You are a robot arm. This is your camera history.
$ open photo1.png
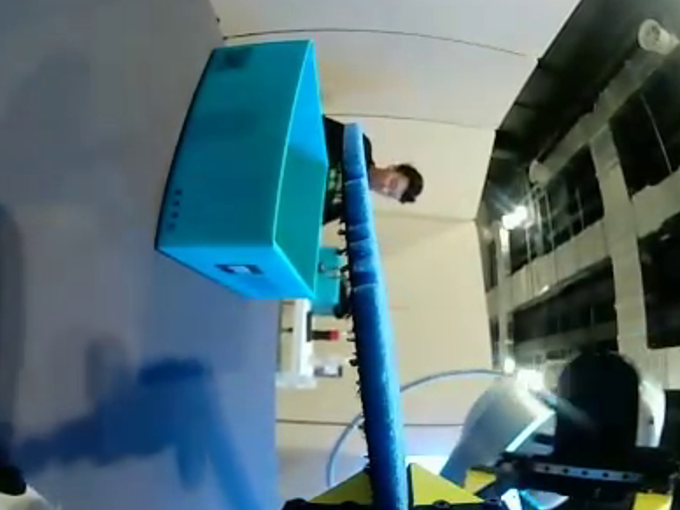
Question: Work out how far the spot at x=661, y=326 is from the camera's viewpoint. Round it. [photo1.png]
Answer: 9 ft

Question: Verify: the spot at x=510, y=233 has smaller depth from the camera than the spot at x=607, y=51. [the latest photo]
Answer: No

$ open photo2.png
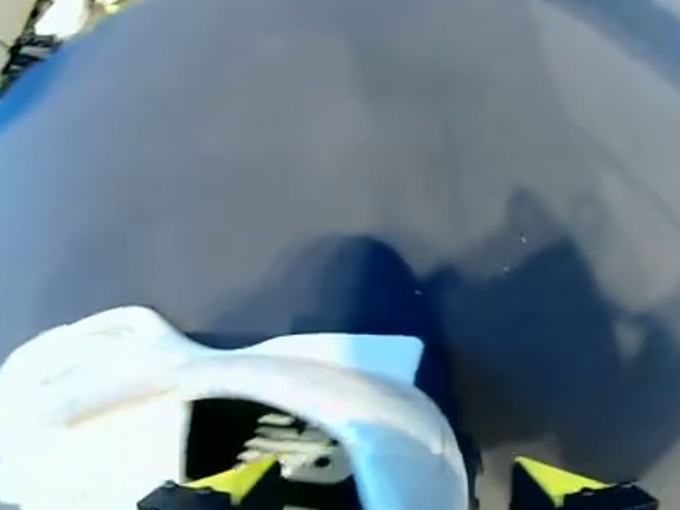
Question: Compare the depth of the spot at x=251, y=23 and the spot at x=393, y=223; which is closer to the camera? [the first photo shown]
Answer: The spot at x=251, y=23

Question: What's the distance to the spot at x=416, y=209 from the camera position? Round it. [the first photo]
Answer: 10 ft

